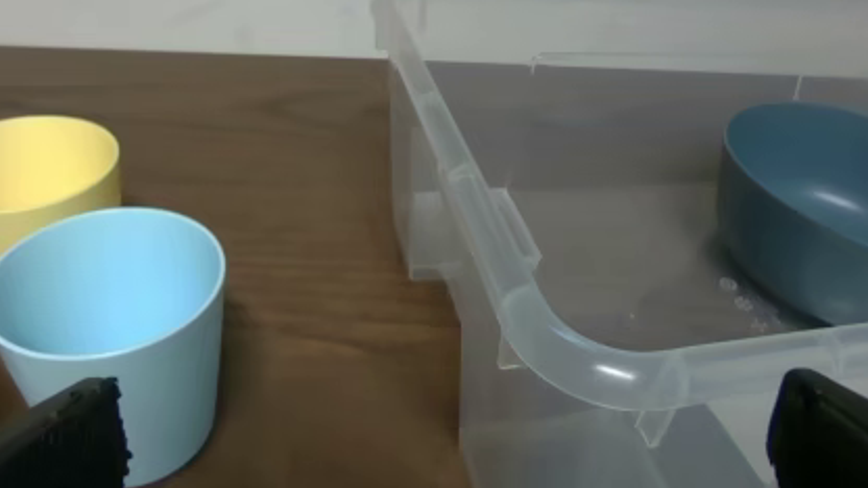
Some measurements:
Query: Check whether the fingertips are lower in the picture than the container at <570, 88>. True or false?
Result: True.
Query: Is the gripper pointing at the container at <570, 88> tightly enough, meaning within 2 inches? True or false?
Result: False
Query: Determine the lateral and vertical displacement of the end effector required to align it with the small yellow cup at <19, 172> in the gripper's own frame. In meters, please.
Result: 0.193 meters to the left; 0.066 meters down.
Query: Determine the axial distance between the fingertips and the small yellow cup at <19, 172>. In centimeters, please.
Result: About 21.0 centimeters.
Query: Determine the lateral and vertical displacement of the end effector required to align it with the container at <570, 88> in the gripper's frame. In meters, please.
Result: 0.083 meters to the right; 0.066 meters down.
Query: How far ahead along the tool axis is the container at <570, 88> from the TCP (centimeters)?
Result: 32.6 centimeters forward.
